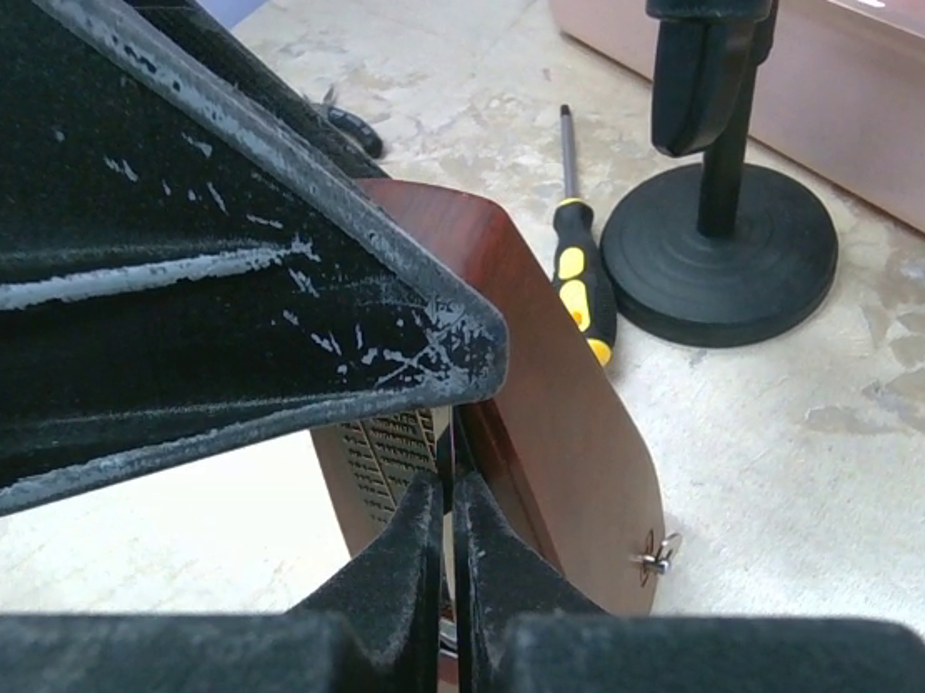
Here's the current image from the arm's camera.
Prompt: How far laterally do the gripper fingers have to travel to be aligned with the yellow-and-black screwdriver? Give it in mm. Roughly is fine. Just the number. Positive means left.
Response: -56

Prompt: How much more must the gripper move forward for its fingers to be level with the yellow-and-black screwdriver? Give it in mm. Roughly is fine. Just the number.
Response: 170

